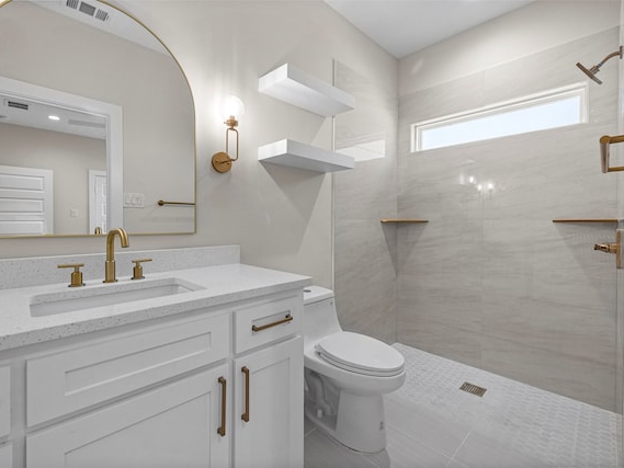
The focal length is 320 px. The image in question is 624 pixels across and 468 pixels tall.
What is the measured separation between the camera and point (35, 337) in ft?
2.17

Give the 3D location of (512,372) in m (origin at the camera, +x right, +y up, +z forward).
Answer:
(1.45, -1.00, 2.35)

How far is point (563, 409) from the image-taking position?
2013 mm

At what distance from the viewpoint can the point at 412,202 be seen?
9.30 ft

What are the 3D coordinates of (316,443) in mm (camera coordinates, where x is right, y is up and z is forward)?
(21, -1097, 1664)

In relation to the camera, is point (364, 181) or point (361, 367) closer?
point (361, 367)

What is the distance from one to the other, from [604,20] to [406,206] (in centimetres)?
167

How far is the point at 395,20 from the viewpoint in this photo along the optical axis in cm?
245

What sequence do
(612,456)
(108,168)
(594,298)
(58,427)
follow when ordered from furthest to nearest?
(594,298) > (612,456) > (108,168) > (58,427)

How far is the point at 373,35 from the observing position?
2.62m

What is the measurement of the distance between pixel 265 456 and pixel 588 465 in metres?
1.55

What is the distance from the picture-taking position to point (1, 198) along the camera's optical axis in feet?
3.55

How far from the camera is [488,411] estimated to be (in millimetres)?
1957

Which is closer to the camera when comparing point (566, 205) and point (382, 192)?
point (566, 205)

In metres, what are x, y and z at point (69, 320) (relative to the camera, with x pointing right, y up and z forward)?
(-0.56, -0.20, 0.72)

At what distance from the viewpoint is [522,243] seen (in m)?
2.30

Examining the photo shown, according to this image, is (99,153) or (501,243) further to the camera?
(501,243)

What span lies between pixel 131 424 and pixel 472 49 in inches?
123

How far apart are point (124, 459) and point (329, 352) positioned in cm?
97

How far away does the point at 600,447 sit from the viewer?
1659 mm

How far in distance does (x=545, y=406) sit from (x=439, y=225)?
138 cm

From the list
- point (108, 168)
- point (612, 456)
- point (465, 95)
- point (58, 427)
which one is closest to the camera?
point (58, 427)

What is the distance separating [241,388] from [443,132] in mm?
2565
